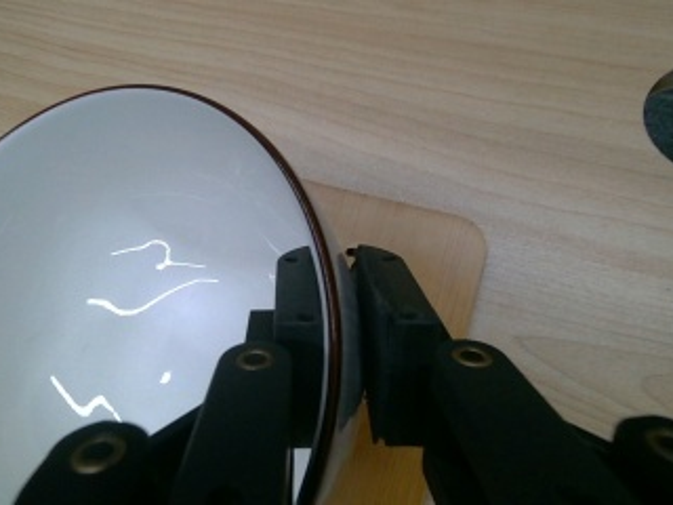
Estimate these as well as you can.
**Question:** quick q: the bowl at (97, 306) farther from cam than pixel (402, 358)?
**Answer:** Yes.

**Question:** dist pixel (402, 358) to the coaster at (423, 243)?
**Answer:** 9.8 centimeters.

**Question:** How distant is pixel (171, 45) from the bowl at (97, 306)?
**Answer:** 13.3 centimeters.

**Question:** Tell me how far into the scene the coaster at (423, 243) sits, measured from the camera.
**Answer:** 17.2 centimeters.

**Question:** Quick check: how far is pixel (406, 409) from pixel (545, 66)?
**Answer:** 16.8 centimeters.

